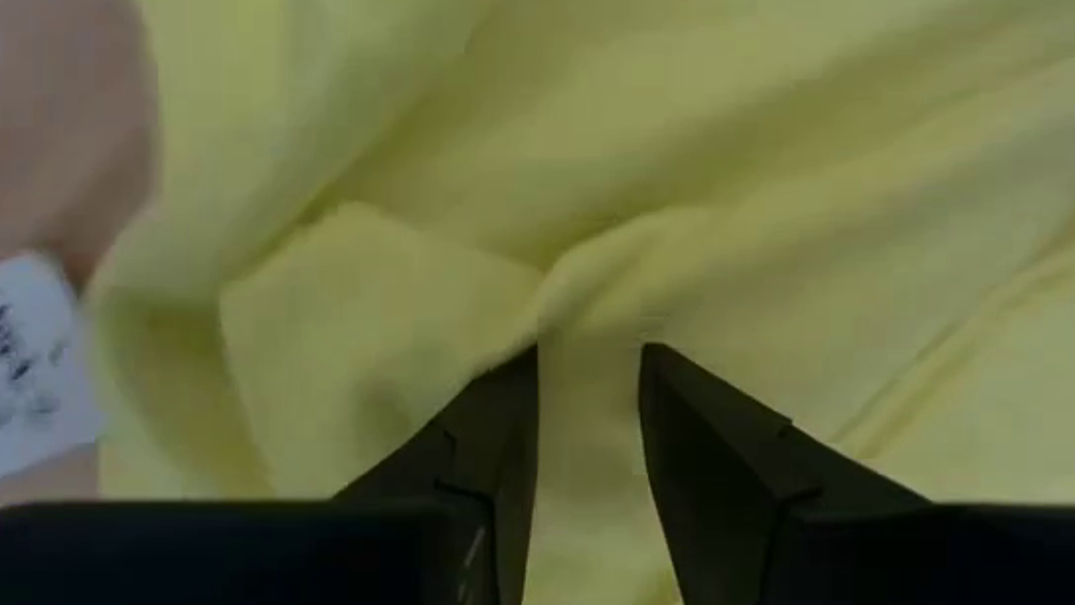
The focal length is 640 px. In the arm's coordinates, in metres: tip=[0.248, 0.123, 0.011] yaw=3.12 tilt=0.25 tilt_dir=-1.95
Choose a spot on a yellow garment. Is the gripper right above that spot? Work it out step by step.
Yellow garment: pixel (585, 309)
Spot straight below the gripper: (584, 350)
Gap right in the picture ≈ 0.001 m
Gap up in the picture ≈ 0.008 m
Picture right, in the arm's axes = (cos(yaw), sin(yaw)) = (cos(3.12), sin(3.12)) = (-1.000, 0.022)
Picture up, in the arm's axes = (-sin(yaw), cos(yaw)) = (-0.022, -1.000)
Move = gap right * picture right + gap up * picture up = 0.001 * (-1.000, 0.022) + 0.008 * (-0.022, -1.000) = (-0.001, -0.008) m
Goal = tip + move = (0.248, 0.123) + (-0.001, -0.008) = (0.247, 0.115) m
Distance to move = sqrt((-0.001)^2 + (-0.008)^2) = 0.008 m
Lined up (within 0.02 m)? 0.008 < 0.02, so yes
